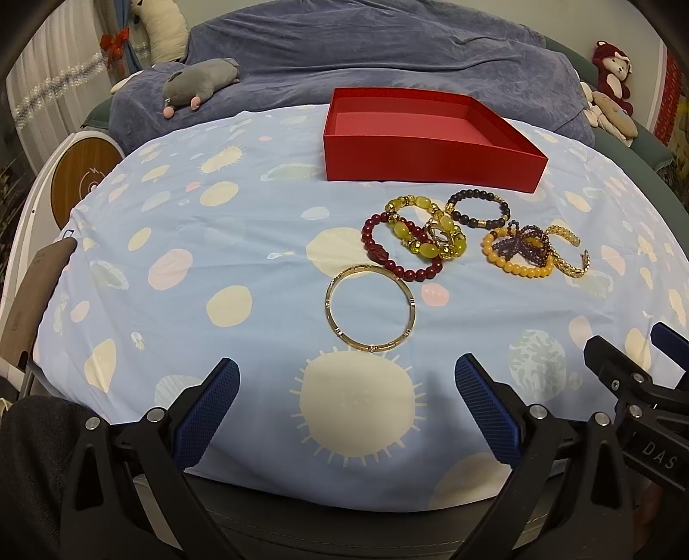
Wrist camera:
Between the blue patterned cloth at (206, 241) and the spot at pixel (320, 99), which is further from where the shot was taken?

the spot at pixel (320, 99)

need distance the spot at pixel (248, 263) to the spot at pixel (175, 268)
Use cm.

approx. 7.2 centimeters

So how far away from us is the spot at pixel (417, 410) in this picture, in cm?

approx. 12.2 centimeters

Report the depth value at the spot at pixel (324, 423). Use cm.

approx. 12.1 centimeters

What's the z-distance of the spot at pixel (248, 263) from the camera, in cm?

approx. 18.8 centimeters

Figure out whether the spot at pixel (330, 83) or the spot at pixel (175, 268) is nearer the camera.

the spot at pixel (175, 268)

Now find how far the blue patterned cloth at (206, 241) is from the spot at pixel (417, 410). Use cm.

approx. 20.6 centimeters

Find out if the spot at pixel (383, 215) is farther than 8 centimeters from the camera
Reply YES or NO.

YES

